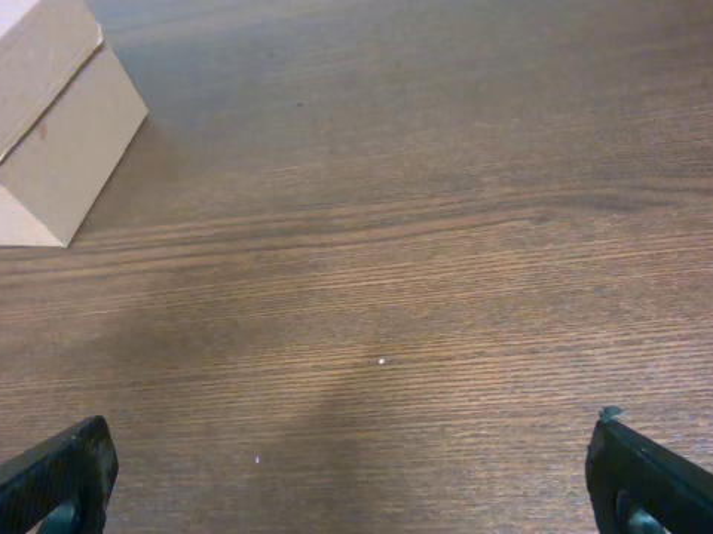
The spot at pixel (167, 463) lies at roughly 20.7 centimeters from the camera.
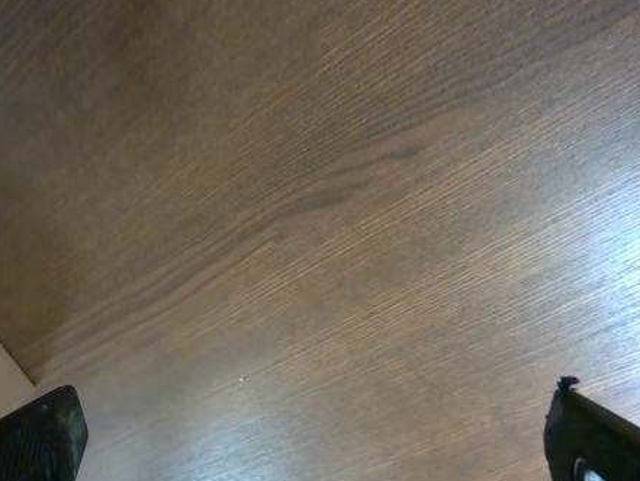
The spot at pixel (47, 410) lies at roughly 8.2 centimeters from the camera.
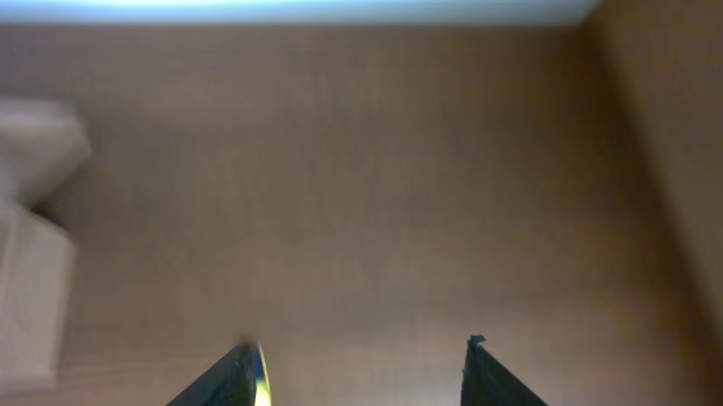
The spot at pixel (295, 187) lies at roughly 47.2 centimeters from the camera.
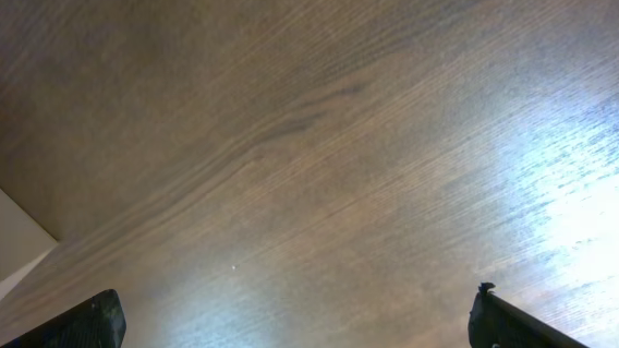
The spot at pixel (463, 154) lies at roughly 26.9 centimeters from the camera.
